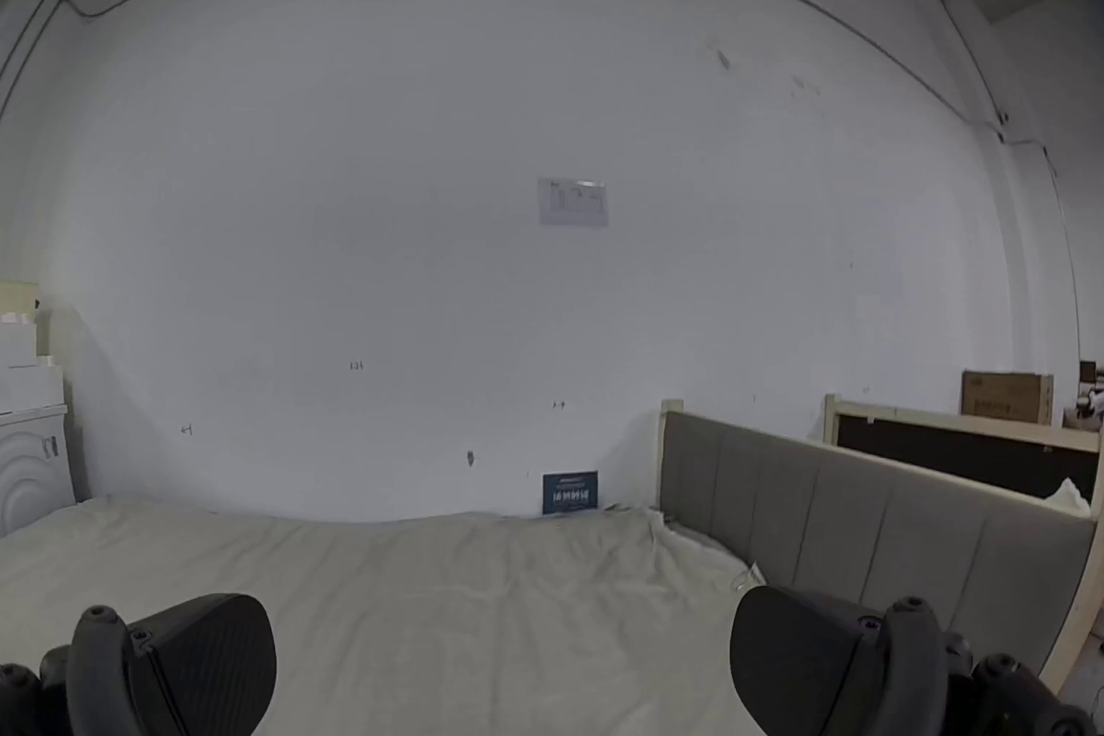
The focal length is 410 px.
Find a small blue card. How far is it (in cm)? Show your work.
Pixel: (563, 491)
Edge pixels: (543, 494), (598, 490)
Apparent size = √((598 − 543)² + (494 − 490)²) = 55 px
Actual size ≈ 17.8 cm
Distance from the camera = focal length × actual size / apparent size = 410 × 17.8 / 55 = 132.7 cm
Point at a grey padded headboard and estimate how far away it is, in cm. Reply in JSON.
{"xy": [835, 522], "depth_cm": 48.9}
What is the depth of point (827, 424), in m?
1.359
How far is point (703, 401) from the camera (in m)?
1.298
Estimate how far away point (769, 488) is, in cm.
66.9
